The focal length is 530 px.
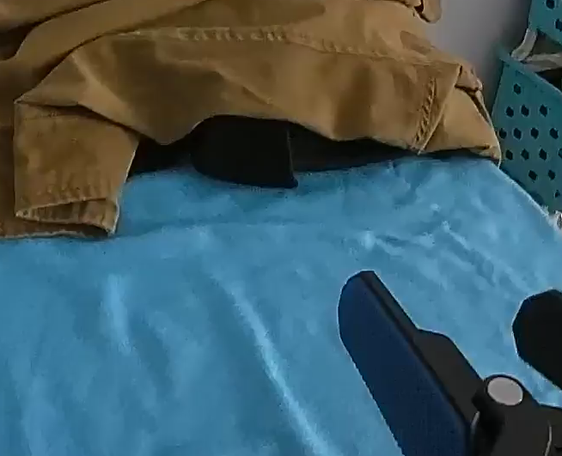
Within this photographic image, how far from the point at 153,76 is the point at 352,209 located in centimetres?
14.2

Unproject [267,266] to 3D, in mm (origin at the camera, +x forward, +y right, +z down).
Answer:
(276, -6, 20)

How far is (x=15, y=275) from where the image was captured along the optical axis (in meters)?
0.24

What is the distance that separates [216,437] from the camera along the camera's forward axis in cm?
20.7

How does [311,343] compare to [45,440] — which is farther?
[311,343]

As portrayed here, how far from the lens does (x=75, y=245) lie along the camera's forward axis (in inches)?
10.20

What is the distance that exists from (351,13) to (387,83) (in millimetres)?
53

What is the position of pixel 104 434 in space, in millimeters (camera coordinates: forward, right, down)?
(196, -65, 86)

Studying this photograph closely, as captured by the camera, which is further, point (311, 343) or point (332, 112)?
point (332, 112)

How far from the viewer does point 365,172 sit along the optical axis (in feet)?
1.15

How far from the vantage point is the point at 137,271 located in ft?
0.84

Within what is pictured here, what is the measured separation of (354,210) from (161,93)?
135 millimetres

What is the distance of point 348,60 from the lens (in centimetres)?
31.8

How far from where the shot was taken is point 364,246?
30.4cm

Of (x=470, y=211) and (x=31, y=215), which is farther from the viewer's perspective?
(x=470, y=211)

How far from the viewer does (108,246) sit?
0.26 metres

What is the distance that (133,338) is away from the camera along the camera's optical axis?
0.756 ft

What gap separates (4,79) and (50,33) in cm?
3.8

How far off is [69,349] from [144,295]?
46 millimetres

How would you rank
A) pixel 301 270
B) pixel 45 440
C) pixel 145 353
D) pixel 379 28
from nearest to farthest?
1. pixel 45 440
2. pixel 145 353
3. pixel 301 270
4. pixel 379 28

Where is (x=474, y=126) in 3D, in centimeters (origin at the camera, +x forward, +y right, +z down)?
(37.4, 14.8, -6.7)

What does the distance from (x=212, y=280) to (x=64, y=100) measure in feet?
0.40

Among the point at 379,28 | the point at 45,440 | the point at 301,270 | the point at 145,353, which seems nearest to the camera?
the point at 45,440
